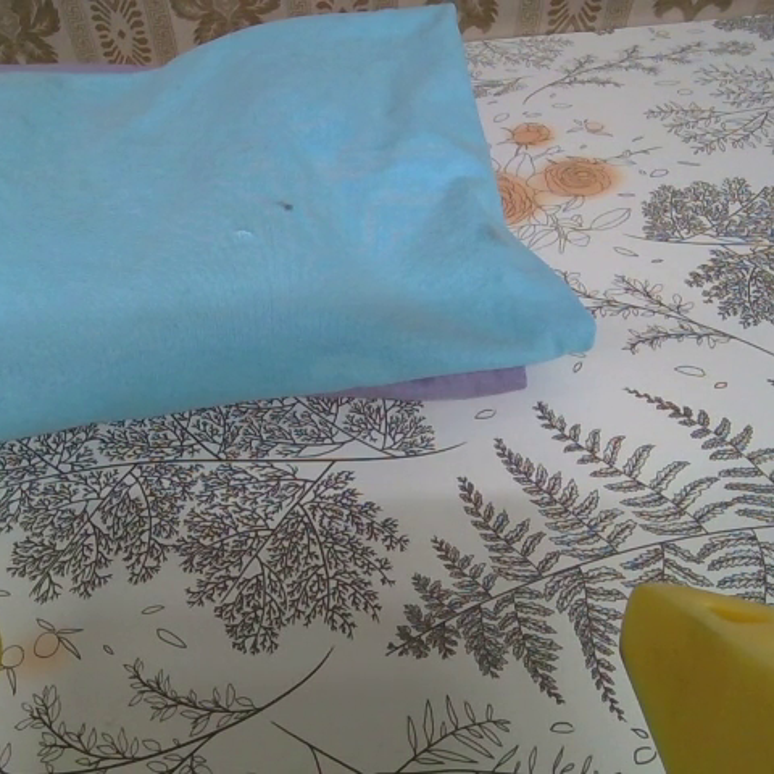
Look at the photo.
**alignment move for the cloth near 270,229 in cm?**
Left by 1.1 centimeters / up by 2.9 centimeters

**Is the fern-print cover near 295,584 less than 14 centimeters from the gripper's fingertips? Return a boolean.**
True

**How far forward until the jaws are level with the cloth near 270,229 in cm?**
13.7 centimeters

